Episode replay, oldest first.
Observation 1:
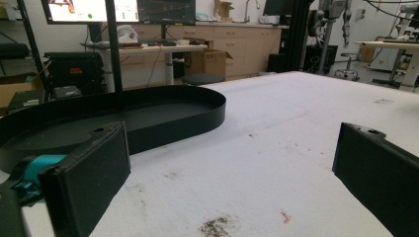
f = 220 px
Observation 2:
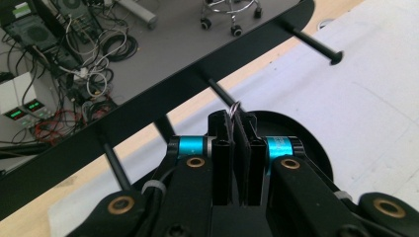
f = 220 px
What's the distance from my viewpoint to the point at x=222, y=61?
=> Approx. 0.13 metres
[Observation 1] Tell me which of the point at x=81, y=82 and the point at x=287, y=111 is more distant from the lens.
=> The point at x=81, y=82
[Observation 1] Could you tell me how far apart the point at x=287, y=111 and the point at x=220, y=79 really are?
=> Approx. 1.10 metres
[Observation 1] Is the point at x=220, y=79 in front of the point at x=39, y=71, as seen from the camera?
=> Yes
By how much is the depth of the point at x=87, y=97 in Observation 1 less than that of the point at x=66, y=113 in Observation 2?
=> 0.86 metres
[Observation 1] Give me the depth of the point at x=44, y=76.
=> Approx. 2.27 metres
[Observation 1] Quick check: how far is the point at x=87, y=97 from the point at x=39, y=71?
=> Approx. 2.52 metres
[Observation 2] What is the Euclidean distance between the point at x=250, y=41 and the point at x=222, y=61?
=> Approx. 0.02 metres
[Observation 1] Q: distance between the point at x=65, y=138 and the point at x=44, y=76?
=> Approx. 2.58 metres
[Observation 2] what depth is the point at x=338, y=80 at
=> Approx. 0.34 metres
